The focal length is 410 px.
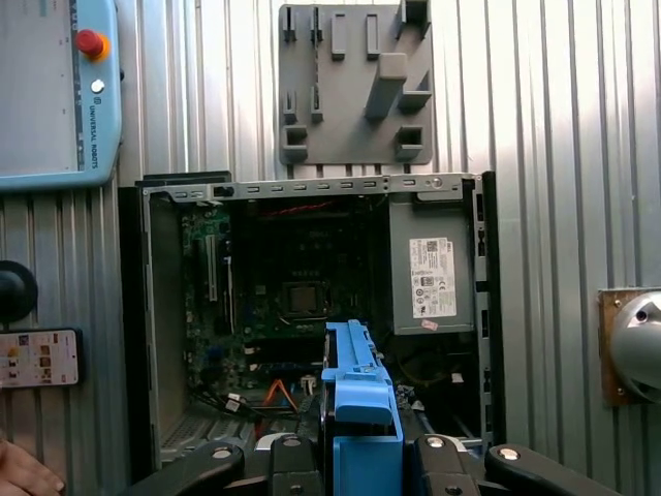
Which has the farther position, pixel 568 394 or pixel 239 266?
pixel 568 394

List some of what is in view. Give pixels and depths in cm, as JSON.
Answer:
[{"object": "disk", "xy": [356, 393], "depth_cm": 11.6}, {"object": "phone", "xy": [36, 357], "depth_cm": 53.6}, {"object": "case", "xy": [135, 311], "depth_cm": 38.1}, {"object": "pendant", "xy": [52, 93], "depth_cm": 51.8}]

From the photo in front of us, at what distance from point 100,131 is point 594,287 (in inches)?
27.02

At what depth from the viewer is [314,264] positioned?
1.755ft

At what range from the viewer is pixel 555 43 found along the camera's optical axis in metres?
0.562

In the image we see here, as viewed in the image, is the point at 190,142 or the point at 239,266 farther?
the point at 190,142

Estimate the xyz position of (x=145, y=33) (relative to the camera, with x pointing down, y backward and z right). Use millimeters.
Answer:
(-300, -555, -255)

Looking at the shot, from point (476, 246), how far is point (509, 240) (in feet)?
0.651

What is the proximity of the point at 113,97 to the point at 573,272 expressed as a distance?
65.0 centimetres

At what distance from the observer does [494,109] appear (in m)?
0.560

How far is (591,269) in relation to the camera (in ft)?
1.838

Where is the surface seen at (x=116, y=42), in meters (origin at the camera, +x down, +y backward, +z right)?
(-0.267, -0.515, -0.274)

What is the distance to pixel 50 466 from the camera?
1.799ft

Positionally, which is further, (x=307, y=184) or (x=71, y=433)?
(x=71, y=433)

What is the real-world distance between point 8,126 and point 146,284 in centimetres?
33.9

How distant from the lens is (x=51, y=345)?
535mm

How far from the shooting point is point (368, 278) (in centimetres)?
53.9

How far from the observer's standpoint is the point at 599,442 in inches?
22.18
